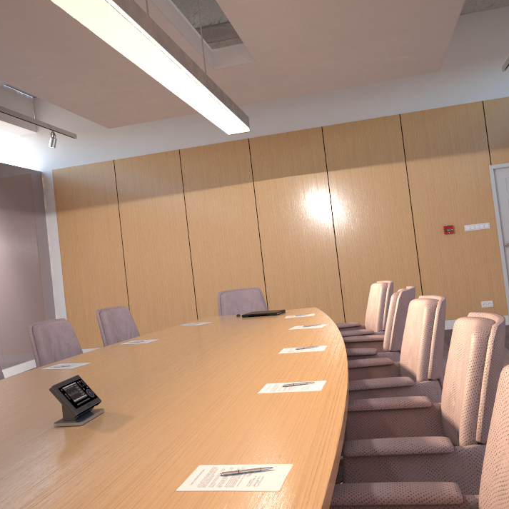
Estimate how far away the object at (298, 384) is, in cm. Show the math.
Edges: (281, 385), (314, 382)
True size: about 12.2 cm
Size in the image = sqrt((314 - 281)^2 + (385 - 382)^2) = 33 px
Focal length: about 630 px
Distance from the camera = focal length * true size / size in the image = 630 * 12.2 / 33 = 232.9 cm
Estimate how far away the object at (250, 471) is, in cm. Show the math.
Edges: (220, 473), (273, 468)
True size: about 12.2 cm
Size in the image = sqrt((273 - 220)^2 + (473 - 468)^2) = 53 px
Distance from the camera = focal length * true size / size in the image = 630 * 12.2 / 53 = 145.0 cm
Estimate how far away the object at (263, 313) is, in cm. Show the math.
Edges: (241, 314), (285, 312)
True size: about 37.9 cm
Size in the image = sqrt((285 - 241)^2 + (314 - 312)^2) = 44 px
Distance from the camera = focal length * true size / size in the image = 630 * 37.9 / 44 = 542.7 cm
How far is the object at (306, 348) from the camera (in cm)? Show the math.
Edges: (295, 348), (320, 348)
True size: about 12.9 cm
Size in the image = 320 - 295 = 25 px
Distance from the camera = focal length * true size / size in the image = 630 * 12.9 / 25 = 325.1 cm
